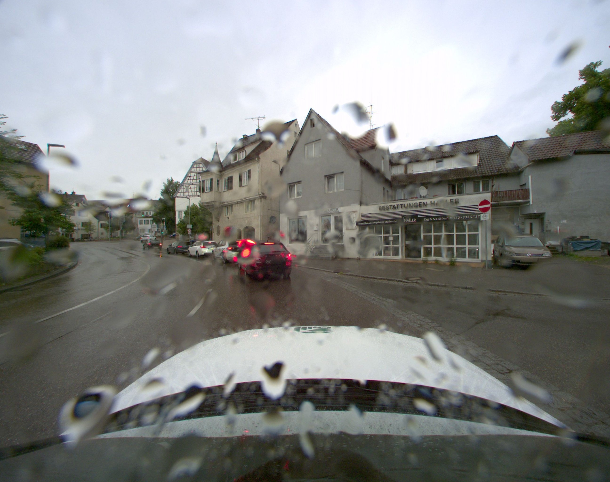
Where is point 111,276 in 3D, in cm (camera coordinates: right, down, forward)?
(-931, 170, 1076)

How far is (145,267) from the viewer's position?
13.3 meters

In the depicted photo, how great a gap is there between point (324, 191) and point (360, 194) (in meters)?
2.96

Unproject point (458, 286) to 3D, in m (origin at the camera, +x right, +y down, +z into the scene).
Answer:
(4.72, 1.46, 7.23)

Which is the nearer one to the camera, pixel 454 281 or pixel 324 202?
pixel 454 281

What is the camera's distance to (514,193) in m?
18.4

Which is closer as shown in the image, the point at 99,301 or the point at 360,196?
the point at 99,301

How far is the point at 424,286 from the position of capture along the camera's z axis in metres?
7.50

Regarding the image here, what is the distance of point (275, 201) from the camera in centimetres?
2364

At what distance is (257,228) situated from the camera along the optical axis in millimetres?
22392

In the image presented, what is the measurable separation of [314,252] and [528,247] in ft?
38.2

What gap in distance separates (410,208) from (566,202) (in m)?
13.4

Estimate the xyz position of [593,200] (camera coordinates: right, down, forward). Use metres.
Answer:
(20.34, -2.76, 16.34)

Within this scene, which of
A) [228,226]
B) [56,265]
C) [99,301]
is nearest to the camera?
[99,301]

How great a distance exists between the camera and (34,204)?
12.2 metres

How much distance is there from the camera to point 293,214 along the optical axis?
1935 centimetres

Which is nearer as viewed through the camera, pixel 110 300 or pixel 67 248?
pixel 110 300

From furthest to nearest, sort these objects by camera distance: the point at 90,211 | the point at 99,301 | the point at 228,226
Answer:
1. the point at 90,211
2. the point at 228,226
3. the point at 99,301

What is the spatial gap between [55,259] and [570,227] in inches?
1310

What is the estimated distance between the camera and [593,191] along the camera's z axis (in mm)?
16352

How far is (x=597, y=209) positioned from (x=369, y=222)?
16.6 m

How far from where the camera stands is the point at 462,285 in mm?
7212

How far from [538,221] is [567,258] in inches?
223
